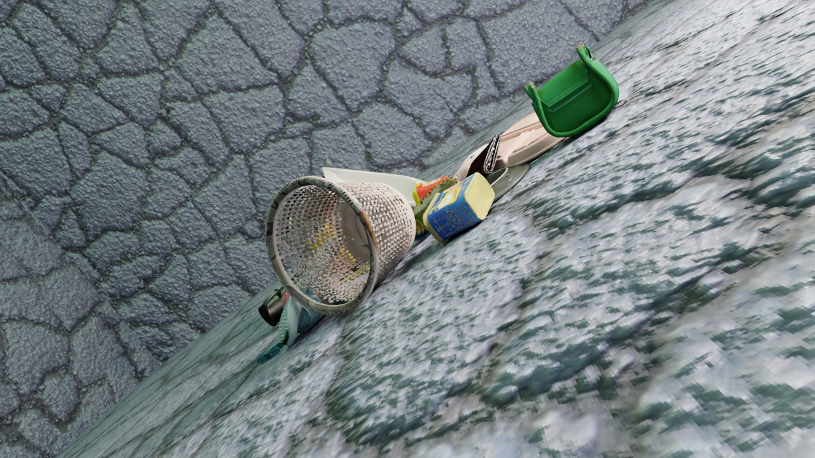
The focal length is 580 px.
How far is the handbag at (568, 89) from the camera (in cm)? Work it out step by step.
Opposite edges: (540, 122), (608, 71)
Actual span across the line of sight ≈ 14.0 cm
Span in pixels = √((608 - 540)² + (122 - 71)²) = 85 px
Distance = focal length × actual span / span in pixels = 580 × 14.0 / 85 = 95.5 cm
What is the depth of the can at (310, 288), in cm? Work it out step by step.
Opposite edges: (284, 282), (341, 284)
Actual span across the line of sight ≈ 12.6 cm
Span in pixels = √((341 - 284)² + (284 - 282)²) = 57 px
Distance = focal length × actual span / span in pixels = 580 × 12.6 / 57 = 128.2 cm
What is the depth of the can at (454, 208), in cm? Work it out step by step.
Opposite edges: (426, 227), (493, 189)
Actual span across the line of sight ≈ 12.0 cm
Span in pixels = √((493 - 426)² + (227 - 189)²) = 77 px
Distance = focal length × actual span / span in pixels = 580 × 12.0 / 77 = 90.4 cm
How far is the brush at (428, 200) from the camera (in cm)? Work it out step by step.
Opposite edges: (449, 177), (415, 240)
Actual span across the line of sight ≈ 13.6 cm
Span in pixels = √((449 - 415)² + (240 - 177)²) = 72 px
Distance = focal length × actual span / span in pixels = 580 × 13.6 / 72 = 109.6 cm
